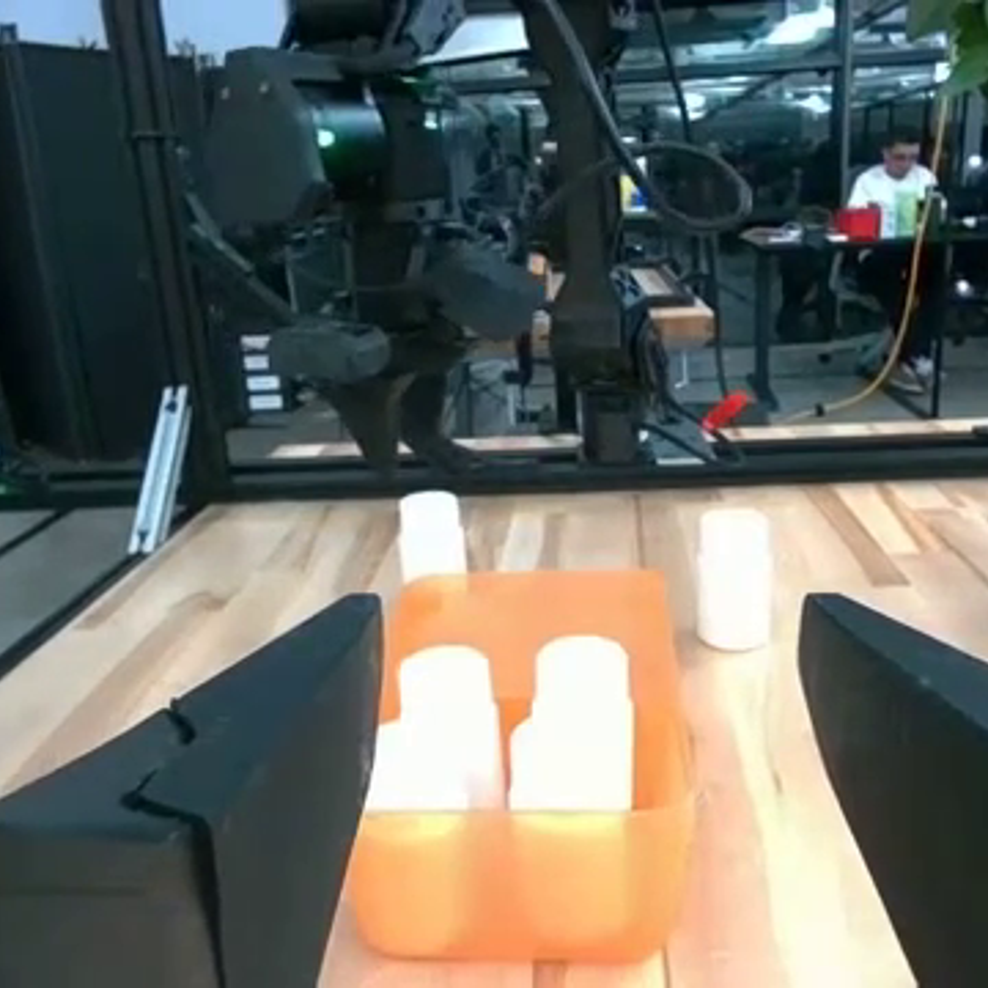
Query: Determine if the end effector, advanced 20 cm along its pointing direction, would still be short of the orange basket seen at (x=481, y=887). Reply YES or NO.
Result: NO.
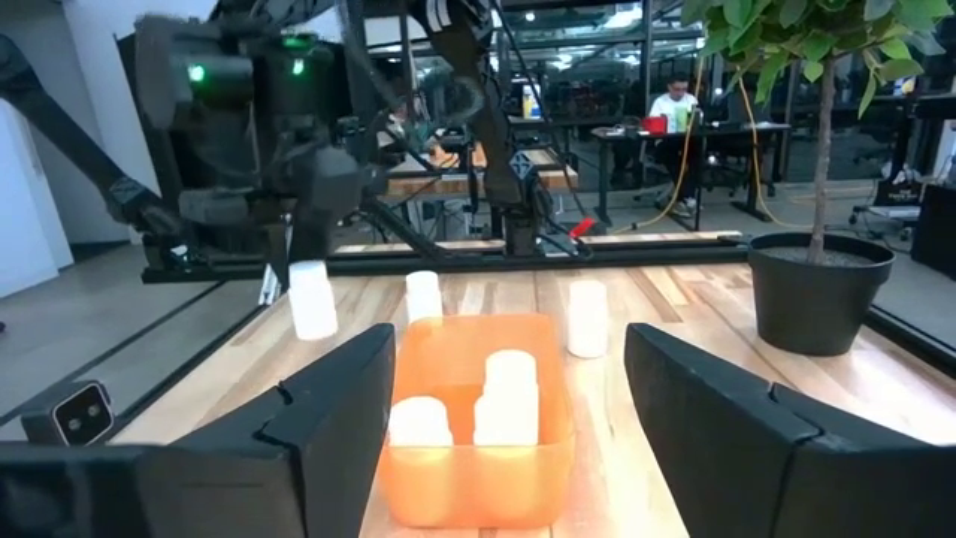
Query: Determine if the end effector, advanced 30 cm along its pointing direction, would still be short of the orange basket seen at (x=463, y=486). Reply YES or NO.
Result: NO.
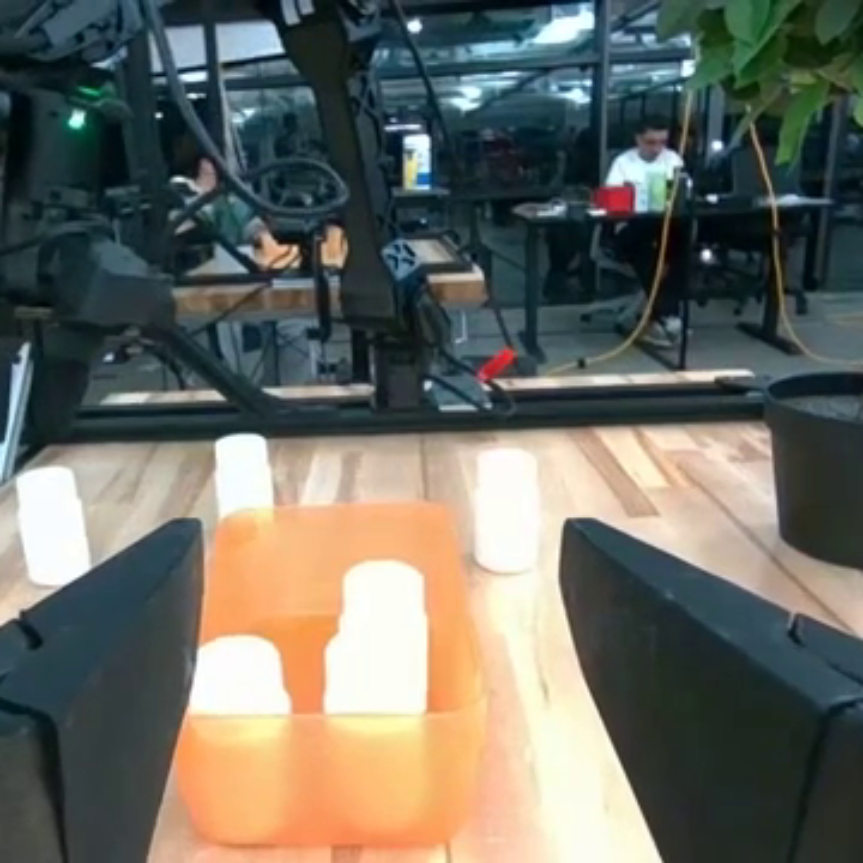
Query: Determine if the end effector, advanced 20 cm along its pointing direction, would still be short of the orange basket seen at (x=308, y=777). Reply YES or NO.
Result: NO.
